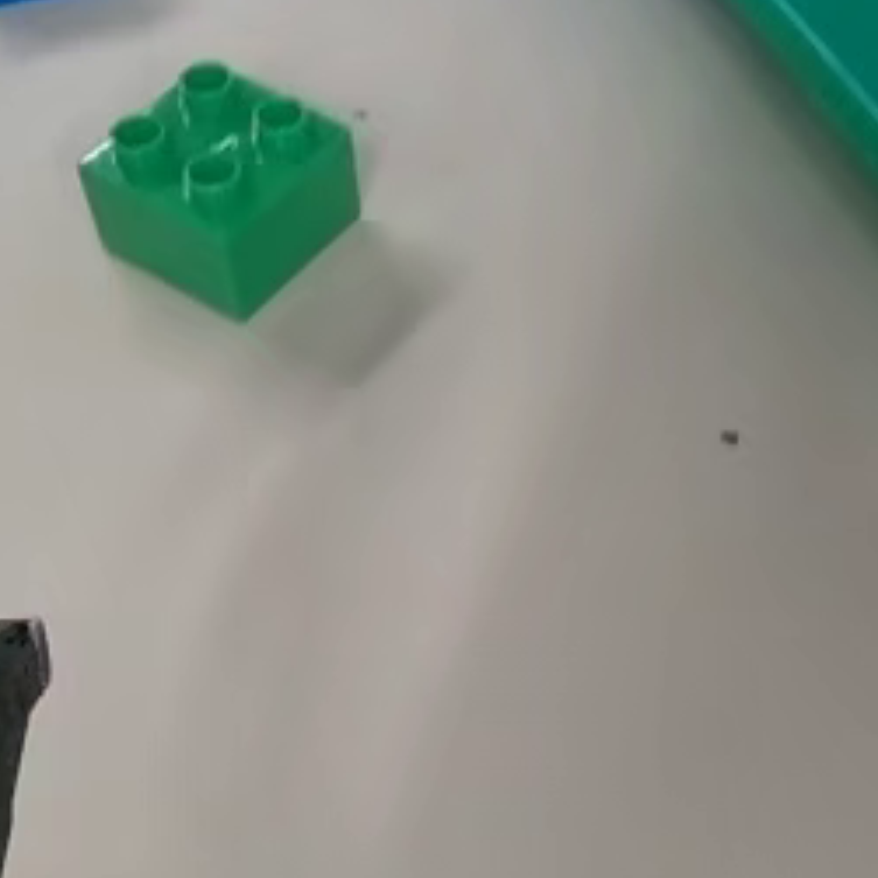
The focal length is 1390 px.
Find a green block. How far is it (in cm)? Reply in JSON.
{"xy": [218, 187], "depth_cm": 21.2}
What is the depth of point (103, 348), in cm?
23.3
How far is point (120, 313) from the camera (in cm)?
23.7
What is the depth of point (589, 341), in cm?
23.1
